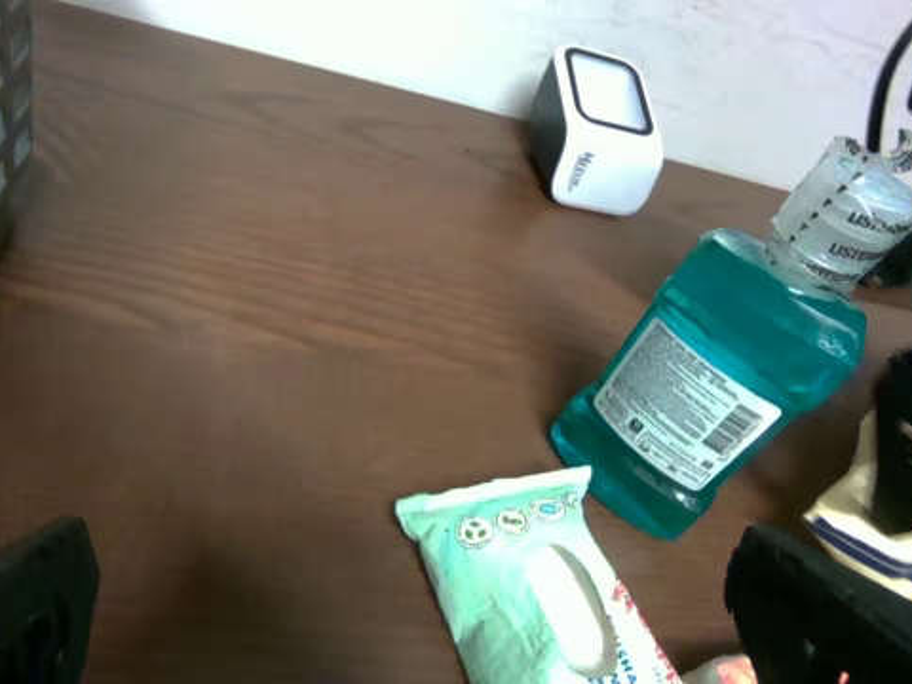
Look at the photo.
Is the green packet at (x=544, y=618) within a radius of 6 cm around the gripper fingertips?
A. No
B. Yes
A. No
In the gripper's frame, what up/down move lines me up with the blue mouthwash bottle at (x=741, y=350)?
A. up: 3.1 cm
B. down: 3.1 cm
B. down: 3.1 cm
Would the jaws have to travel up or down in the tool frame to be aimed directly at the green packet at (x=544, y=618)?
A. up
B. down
B. down
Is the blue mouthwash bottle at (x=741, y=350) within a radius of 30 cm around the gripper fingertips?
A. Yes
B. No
A. Yes
